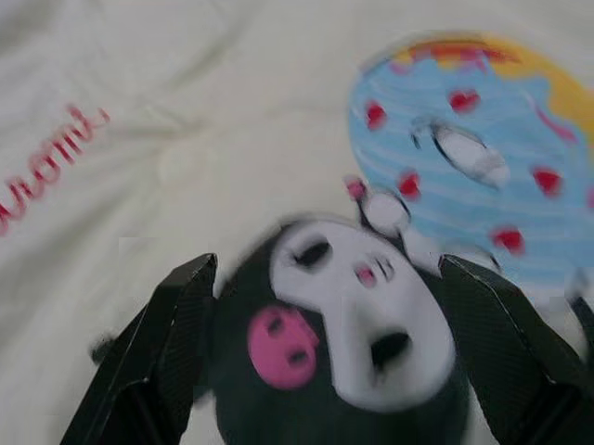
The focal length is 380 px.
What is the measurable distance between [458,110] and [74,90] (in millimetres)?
272

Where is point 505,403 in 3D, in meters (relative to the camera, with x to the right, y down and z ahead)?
(0.042, 0.037, 0.075)

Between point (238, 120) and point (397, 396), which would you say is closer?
point (397, 396)

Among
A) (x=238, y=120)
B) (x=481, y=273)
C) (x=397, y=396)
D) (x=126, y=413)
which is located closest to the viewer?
(x=126, y=413)

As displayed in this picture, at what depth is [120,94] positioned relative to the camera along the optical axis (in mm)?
280

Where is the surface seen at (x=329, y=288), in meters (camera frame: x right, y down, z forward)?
(0.019, 0.037, 0.200)

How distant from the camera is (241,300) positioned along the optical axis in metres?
0.211

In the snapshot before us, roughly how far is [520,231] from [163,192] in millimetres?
210

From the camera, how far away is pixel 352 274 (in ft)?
0.655

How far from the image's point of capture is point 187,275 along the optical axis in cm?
9.3

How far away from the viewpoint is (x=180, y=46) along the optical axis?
282 millimetres

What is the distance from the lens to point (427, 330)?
0.183 meters

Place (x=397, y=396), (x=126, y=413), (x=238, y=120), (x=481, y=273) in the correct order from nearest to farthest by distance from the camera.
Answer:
(x=126, y=413) < (x=481, y=273) < (x=397, y=396) < (x=238, y=120)

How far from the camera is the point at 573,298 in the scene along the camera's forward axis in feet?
0.560

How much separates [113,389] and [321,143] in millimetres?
185

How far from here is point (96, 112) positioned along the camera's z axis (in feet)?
0.911

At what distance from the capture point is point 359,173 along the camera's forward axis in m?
0.214

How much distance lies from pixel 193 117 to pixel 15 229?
14.3 centimetres

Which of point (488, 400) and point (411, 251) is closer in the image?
point (488, 400)

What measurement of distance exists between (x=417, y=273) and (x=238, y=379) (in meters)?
0.109

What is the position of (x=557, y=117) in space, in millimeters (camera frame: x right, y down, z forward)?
(136, -52, 194)

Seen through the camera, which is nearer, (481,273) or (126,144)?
(481,273)

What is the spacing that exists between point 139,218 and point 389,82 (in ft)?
0.589
